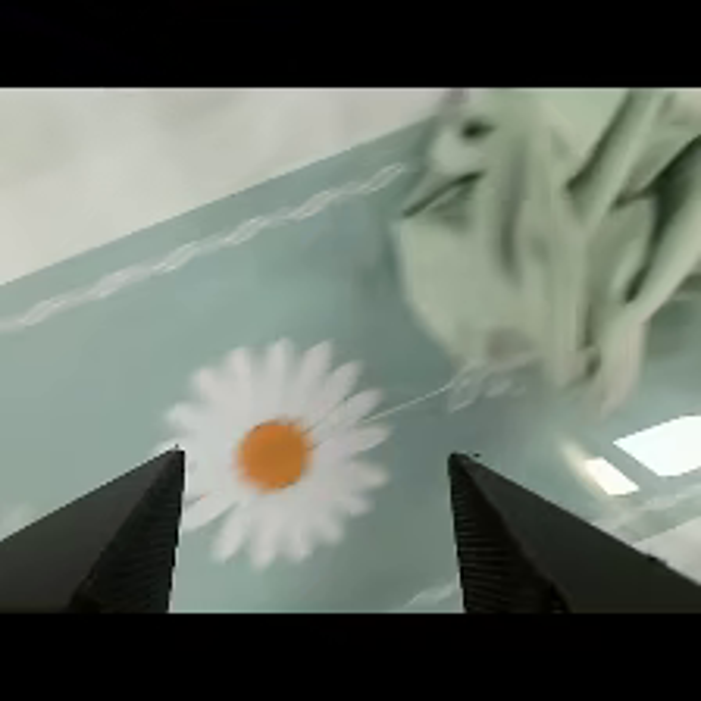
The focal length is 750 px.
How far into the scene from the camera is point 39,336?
1.219 feet

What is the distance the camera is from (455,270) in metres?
0.39

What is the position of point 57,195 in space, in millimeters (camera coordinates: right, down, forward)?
(-129, -80, 360)

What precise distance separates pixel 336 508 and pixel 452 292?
5.15 inches

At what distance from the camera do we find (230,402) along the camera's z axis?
15.30 inches

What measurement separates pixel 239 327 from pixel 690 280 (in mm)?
243

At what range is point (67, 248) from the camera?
365 millimetres

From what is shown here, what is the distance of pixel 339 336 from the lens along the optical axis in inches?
15.30

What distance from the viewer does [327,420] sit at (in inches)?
15.61

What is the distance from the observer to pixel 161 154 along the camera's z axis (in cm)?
36.1

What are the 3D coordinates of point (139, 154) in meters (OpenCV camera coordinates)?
(-0.090, -0.100, 0.360)

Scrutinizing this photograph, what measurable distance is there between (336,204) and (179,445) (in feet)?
0.48

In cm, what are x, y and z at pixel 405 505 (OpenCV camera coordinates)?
(4.3, 7.8, 41.1)

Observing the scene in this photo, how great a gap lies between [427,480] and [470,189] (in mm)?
156

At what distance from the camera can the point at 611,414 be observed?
0.42 meters

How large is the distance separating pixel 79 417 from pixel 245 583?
0.13 metres

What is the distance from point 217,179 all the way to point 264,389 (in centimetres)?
10.8

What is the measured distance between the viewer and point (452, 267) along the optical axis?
387mm
